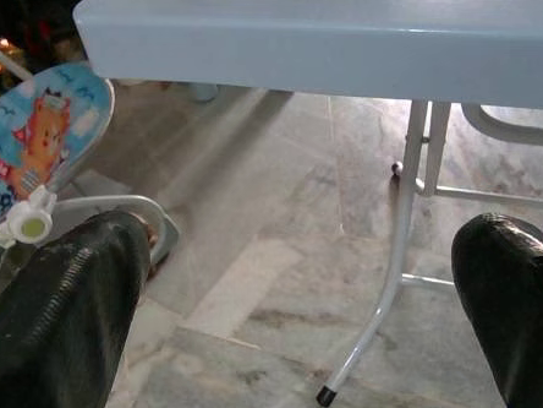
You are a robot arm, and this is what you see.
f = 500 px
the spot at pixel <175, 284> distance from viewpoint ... 1059 millimeters
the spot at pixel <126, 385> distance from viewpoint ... 924 millimeters
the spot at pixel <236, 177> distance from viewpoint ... 1252 millimeters
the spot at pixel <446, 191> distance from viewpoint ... 959 millimeters
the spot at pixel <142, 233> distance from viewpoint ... 100 millimeters
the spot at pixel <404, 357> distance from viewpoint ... 882 millimeters
